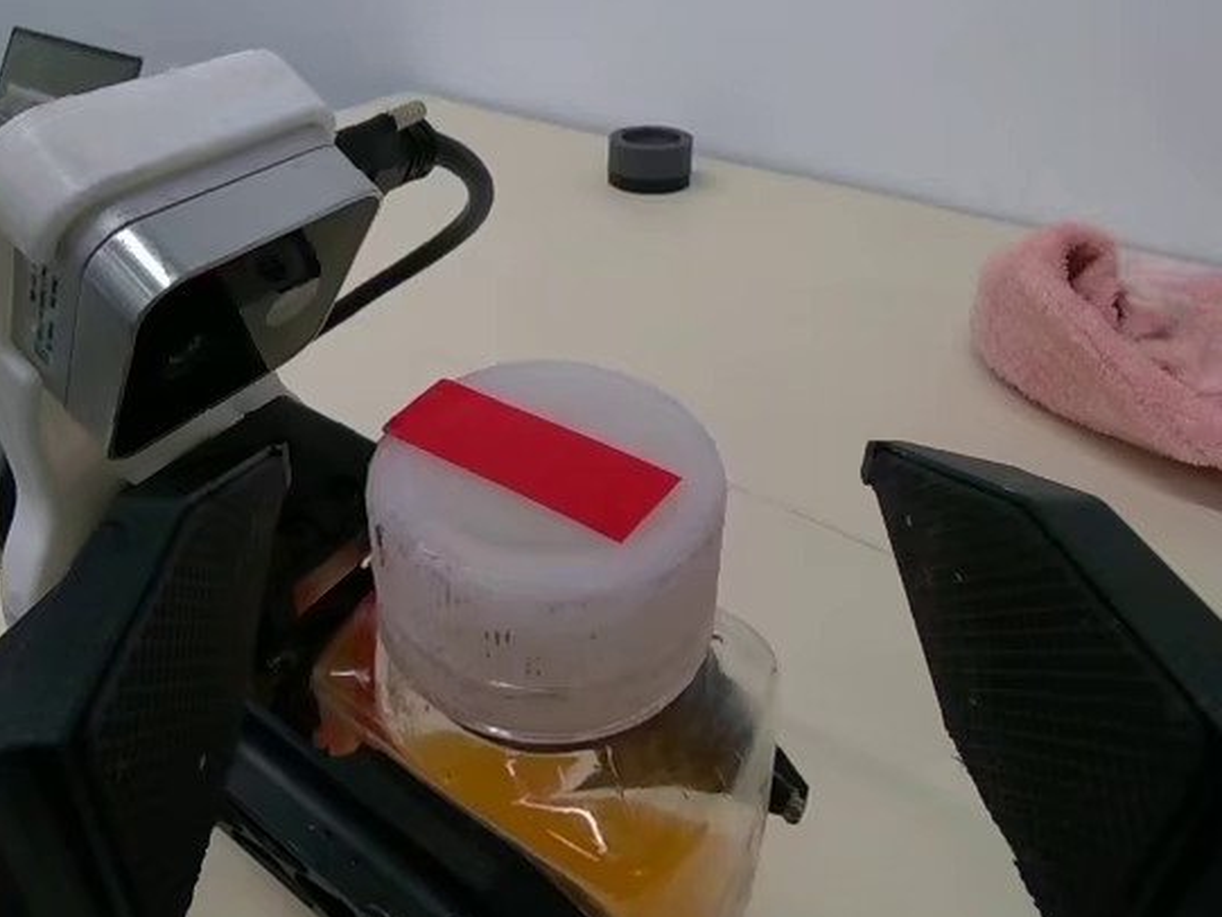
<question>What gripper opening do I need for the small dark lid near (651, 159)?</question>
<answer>5.8 centimeters</answer>
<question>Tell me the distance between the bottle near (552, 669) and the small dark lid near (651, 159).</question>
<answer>59.1 centimeters</answer>
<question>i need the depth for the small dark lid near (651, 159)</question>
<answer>64.0 centimeters</answer>
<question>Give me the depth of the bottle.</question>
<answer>9.3 centimeters</answer>
